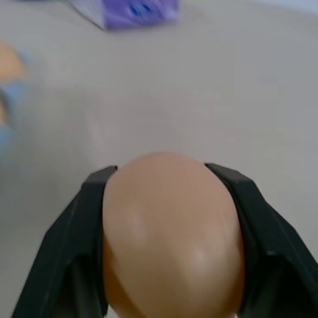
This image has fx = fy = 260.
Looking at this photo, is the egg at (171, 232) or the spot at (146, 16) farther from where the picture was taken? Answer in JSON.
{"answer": "spot at (146, 16)"}
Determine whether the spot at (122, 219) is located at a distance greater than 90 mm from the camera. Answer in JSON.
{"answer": false}
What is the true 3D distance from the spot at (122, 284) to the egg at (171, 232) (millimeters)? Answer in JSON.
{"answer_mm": 17}
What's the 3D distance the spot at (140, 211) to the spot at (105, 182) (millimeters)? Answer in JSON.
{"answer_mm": 17}
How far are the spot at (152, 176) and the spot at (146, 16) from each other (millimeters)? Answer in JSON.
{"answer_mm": 367}
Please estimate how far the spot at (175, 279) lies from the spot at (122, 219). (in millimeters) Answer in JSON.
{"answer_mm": 18}
